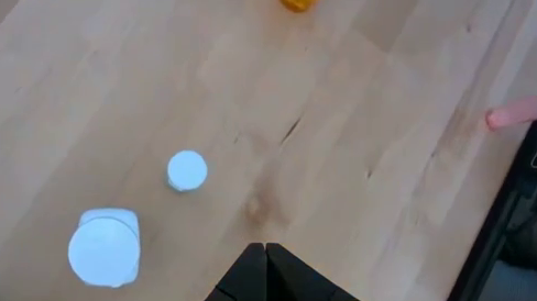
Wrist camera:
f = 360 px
**If you use the white bottle at 105,244 as a reference, is the white cap at 187,168 on the left or the right in the photo?**
Right.

**Which direction on screen, down or up, brings the white bottle at 105,244 to the white cap at 187,168?**
Up.

